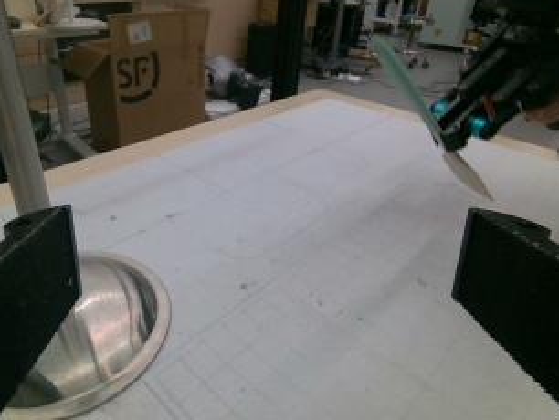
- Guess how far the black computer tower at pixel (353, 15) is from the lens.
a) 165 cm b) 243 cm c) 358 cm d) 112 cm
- c)
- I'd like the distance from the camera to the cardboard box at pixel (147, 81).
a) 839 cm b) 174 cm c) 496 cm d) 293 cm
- b)
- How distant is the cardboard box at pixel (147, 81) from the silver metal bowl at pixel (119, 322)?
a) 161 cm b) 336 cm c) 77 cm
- a)
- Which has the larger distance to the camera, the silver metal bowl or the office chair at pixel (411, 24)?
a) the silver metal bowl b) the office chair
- b)
